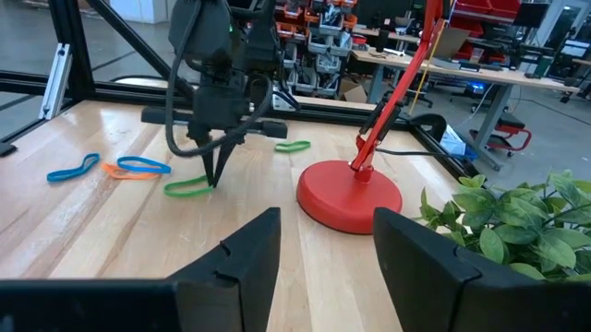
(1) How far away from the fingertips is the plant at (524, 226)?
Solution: 170 mm
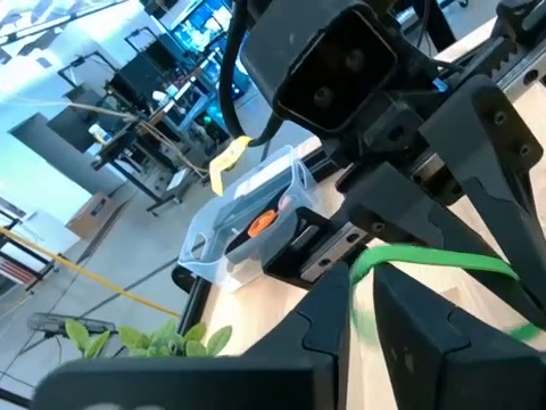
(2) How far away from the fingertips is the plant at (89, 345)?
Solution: 238 mm
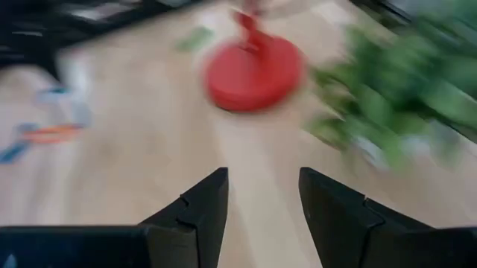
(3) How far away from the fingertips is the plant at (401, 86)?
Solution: 104 mm
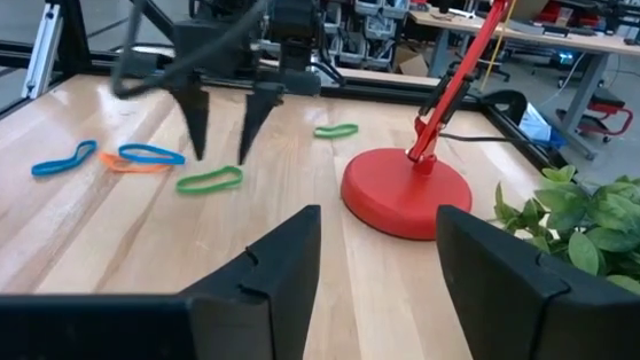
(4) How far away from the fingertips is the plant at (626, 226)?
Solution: 171 mm
